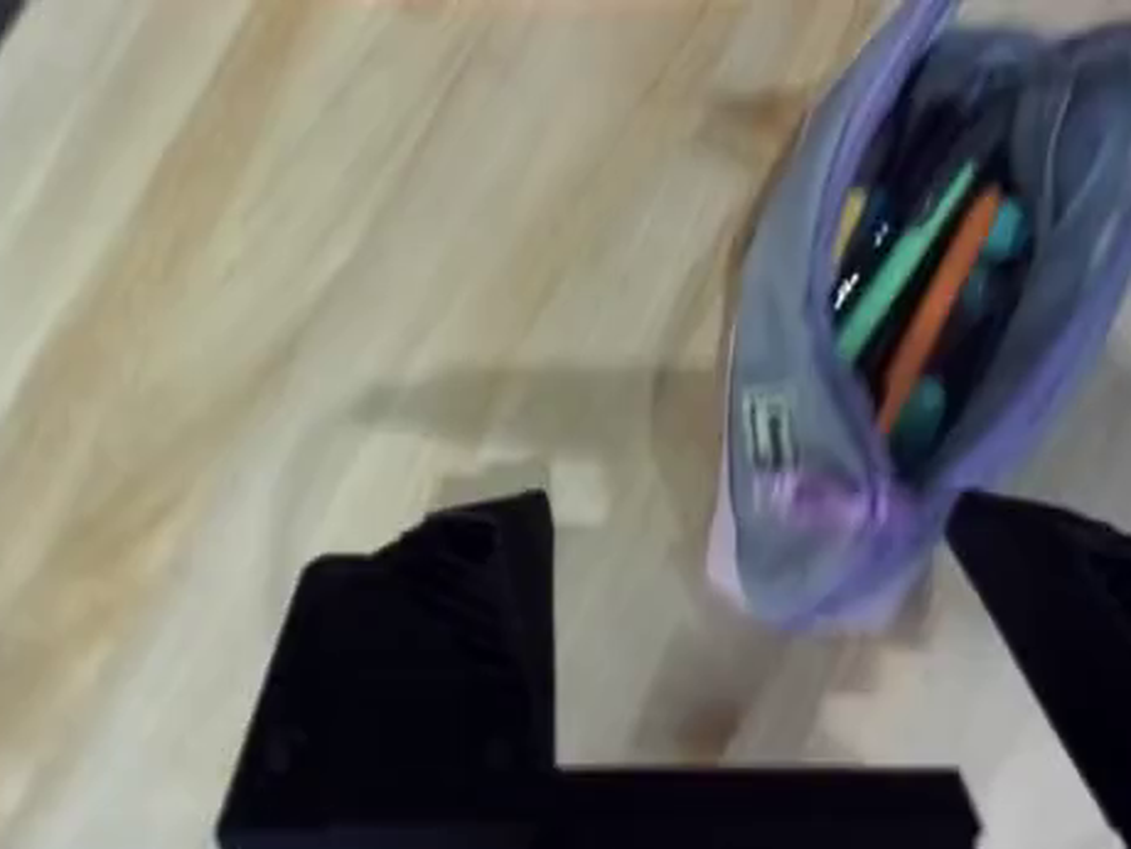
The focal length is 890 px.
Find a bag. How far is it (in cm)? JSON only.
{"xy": [827, 530], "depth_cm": 27.8}
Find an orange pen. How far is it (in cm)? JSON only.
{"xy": [908, 360], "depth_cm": 30.8}
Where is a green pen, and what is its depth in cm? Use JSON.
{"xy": [913, 244], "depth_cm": 31.0}
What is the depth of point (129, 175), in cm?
37.0
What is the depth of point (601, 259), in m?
0.356
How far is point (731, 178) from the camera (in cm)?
35.5
